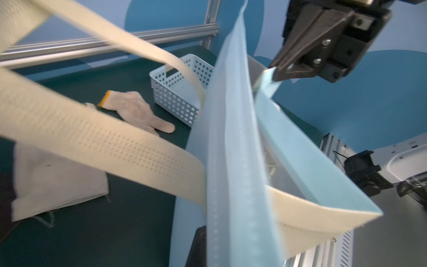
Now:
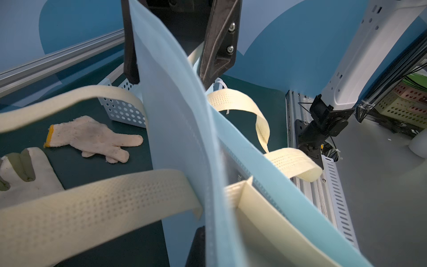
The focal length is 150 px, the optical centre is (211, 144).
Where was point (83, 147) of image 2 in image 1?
[126, 117]
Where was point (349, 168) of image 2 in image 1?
[369, 240]
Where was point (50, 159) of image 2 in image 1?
hidden
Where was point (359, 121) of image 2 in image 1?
[400, 195]
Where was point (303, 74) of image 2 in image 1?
[350, 122]
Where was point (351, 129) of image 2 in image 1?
[387, 200]
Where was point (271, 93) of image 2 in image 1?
[308, 129]
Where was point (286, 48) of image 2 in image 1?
[340, 90]
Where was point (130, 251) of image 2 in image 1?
[133, 221]
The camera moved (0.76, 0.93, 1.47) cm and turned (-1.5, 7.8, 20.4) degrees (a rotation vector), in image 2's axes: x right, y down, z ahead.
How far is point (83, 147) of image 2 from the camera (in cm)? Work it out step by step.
Match in image 1: (126, 117)
Lens distortion: small
Corrected for the turn = (126, 117) rotated by (1.5, -7.8, -20.4) degrees = (91, 149)
Shift in x = 91 - 83 = 8 px, too small to triangulate
Estimated depth ~ 32.6 cm
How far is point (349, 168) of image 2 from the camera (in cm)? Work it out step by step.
Match in image 1: (369, 240)
Lens distortion: small, but non-square pixels can throw off triangulation
Estimated depth ~ 45.1 cm
